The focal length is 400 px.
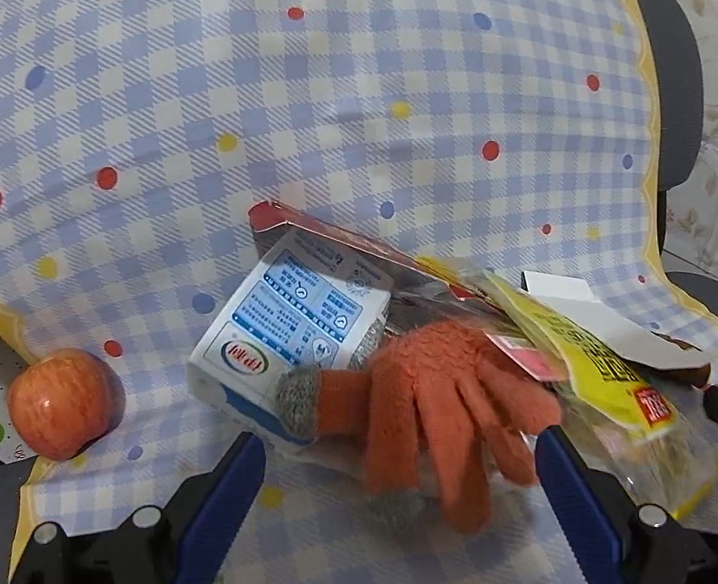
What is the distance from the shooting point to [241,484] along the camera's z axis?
0.093 meters

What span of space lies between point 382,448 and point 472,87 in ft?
0.763

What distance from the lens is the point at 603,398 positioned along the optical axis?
5.46 inches

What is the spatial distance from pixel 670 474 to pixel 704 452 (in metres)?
0.064

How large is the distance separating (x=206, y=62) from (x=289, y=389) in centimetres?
17.3

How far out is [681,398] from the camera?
194mm

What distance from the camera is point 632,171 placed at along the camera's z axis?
29.9 cm

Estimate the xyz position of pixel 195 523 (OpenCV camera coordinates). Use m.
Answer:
(-0.036, 0.048, 0.069)

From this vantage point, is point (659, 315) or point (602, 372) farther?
point (659, 315)

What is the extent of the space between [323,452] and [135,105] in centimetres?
20.5

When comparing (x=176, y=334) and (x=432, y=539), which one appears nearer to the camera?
(x=432, y=539)

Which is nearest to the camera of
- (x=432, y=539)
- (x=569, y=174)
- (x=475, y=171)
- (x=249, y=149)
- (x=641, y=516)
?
(x=641, y=516)

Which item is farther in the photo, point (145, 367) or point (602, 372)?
point (145, 367)

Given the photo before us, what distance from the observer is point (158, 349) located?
247mm

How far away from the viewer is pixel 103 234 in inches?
7.62

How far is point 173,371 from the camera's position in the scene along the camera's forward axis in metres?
0.257

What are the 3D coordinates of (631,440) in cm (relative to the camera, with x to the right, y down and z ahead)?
(11.6, 6.1, 13.1)

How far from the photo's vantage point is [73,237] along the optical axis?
0.612 ft

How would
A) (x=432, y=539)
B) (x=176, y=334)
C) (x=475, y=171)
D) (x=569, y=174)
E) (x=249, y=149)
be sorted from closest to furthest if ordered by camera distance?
(x=432, y=539) < (x=249, y=149) < (x=176, y=334) < (x=475, y=171) < (x=569, y=174)

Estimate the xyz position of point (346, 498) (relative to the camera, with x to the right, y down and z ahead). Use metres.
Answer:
(-0.007, 0.093, 0.163)

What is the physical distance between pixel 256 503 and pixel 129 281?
0.150m

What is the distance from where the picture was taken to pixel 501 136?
10.19 inches

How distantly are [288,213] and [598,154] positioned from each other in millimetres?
265
